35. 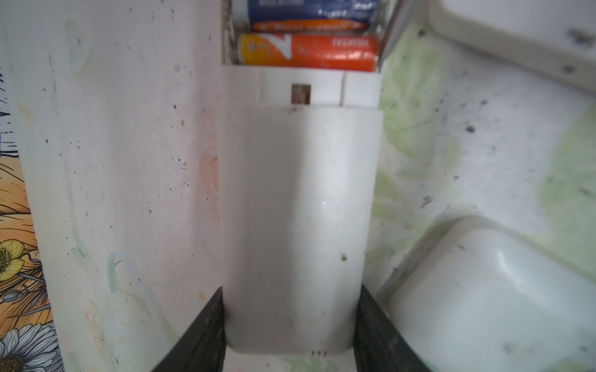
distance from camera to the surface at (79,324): 28.3 centimeters.
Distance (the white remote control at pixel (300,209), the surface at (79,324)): 40.1 centimeters.
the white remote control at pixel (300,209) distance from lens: 6.8 centimeters.
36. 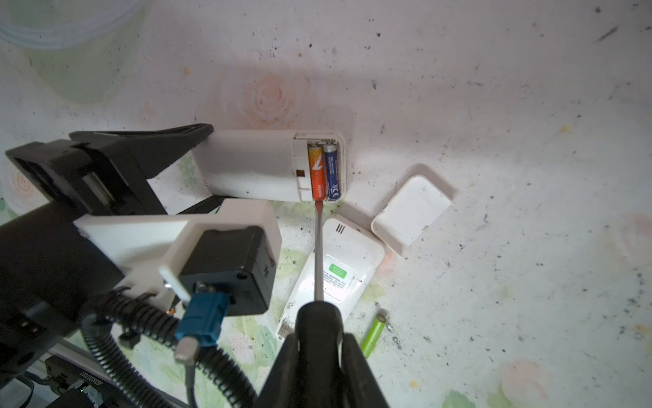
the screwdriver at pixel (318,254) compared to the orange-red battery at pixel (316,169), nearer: The screwdriver.
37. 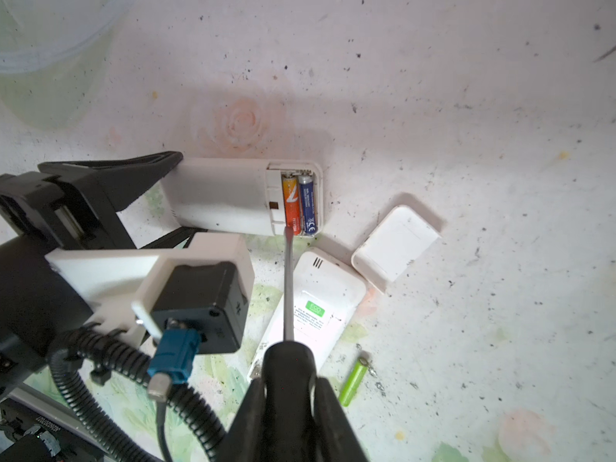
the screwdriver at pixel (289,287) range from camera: 13.2 centimeters.
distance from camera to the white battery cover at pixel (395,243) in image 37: 19.4 centimeters.
